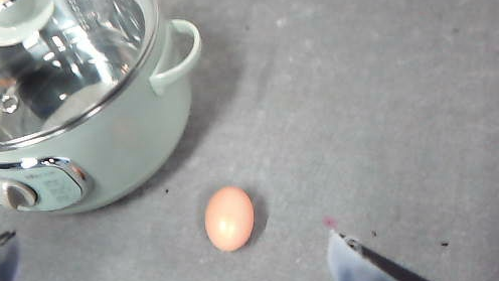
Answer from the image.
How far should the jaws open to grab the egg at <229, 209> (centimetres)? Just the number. 4.1
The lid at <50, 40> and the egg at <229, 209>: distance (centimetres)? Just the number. 26.3
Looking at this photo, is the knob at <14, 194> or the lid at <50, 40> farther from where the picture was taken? lid
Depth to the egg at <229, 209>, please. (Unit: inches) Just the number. 15.3
